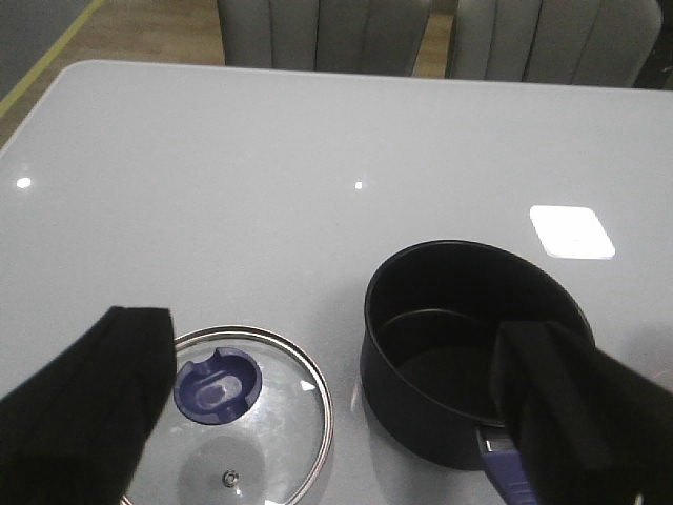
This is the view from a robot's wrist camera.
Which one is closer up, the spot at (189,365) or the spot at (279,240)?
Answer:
I'd say the spot at (189,365).
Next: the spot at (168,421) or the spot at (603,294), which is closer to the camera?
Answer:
The spot at (168,421) is closer to the camera.
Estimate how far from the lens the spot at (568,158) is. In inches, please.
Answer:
Roughly 28.6 in from the viewpoint.
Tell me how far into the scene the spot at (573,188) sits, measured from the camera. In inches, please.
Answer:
26.5 in from the camera.
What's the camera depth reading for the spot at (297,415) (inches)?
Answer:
I'd estimate 16.3 in.
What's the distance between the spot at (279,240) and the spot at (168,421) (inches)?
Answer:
Around 8.6 in, point to point.
